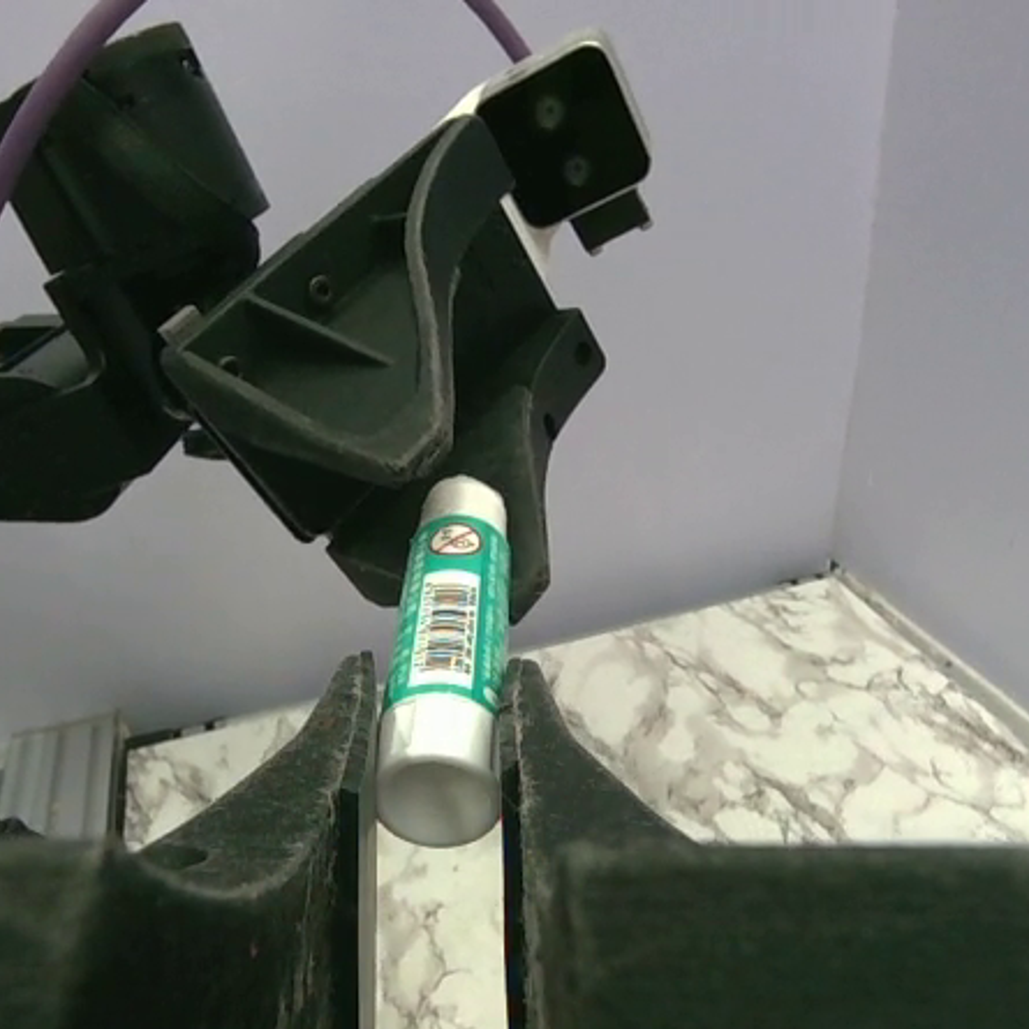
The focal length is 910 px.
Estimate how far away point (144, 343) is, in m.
0.30
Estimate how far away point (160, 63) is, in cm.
25.7
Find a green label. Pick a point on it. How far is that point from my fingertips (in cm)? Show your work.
Where the fingertips would meet: at (457, 680), depth ~ 14.9 cm
Green label: at (456, 583), depth ~ 15.3 cm
Forward = object depth - fingertip depth = 15.3 - 14.9 = 0.4 cm
Right of the fingertips ~ 0.0 cm
Down from the fingertips ~ -1.6 cm
Straight-line distance = sqrt(forward**2 + right**2 + down**2) = sqrt(0.4**2 + 0.0**2 + (-1.6)**2) = 1.6 cm
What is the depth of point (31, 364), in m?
0.30
